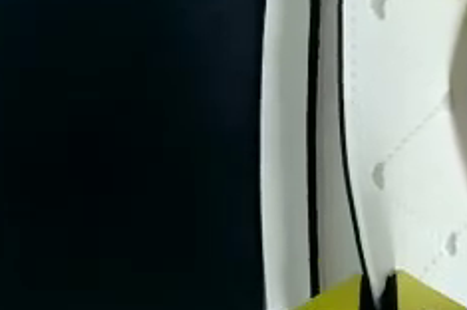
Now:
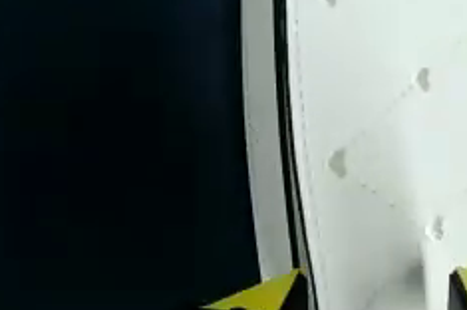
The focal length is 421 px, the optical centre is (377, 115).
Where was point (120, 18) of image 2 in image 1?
[131, 22]
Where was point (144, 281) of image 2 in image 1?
[152, 286]
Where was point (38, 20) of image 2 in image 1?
[48, 22]
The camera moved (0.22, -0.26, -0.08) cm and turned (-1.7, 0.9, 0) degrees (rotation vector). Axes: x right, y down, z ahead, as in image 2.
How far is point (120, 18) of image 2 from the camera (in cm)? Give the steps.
In image 1: (131, 22)
Lens distortion: too large to triangulate
Estimated depth ≈ 12.5 cm
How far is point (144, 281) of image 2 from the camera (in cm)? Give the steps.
In image 1: (152, 286)
Lens distortion: too large to triangulate
Estimated depth ≈ 11.9 cm
